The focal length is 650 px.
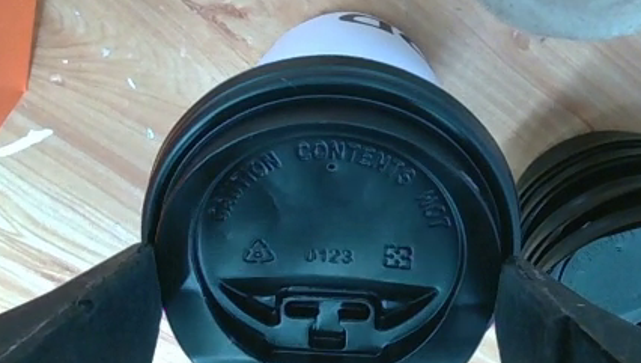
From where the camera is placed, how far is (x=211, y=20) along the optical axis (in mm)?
239

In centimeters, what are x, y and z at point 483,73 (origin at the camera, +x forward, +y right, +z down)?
(24.5, 6.3, -4.2)

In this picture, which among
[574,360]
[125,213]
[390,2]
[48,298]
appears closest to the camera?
[574,360]

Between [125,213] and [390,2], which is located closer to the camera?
[390,2]

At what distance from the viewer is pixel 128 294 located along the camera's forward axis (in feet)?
0.41

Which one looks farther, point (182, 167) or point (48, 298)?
point (182, 167)

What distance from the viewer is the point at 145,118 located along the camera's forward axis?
10.13 inches

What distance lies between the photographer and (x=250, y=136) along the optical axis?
0.414ft

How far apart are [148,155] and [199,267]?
0.439ft

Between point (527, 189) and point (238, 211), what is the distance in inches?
5.71

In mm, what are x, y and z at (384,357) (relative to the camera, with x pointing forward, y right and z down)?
(145, 15, 40)

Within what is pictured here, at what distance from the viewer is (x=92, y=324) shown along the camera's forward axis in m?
0.11

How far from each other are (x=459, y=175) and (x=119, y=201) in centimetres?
18.6

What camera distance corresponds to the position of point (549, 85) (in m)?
0.25

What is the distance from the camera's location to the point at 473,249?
133 millimetres

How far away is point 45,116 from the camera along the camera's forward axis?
0.26 m

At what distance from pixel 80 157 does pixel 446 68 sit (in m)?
0.15

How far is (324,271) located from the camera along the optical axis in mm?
137

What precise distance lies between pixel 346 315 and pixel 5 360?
0.07m

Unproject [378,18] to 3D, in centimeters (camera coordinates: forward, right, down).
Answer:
(23.5, 2.1, -5.9)

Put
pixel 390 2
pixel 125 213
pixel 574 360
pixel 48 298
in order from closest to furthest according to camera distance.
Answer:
1. pixel 574 360
2. pixel 48 298
3. pixel 390 2
4. pixel 125 213

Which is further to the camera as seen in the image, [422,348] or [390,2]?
[390,2]

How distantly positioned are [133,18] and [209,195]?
0.13m
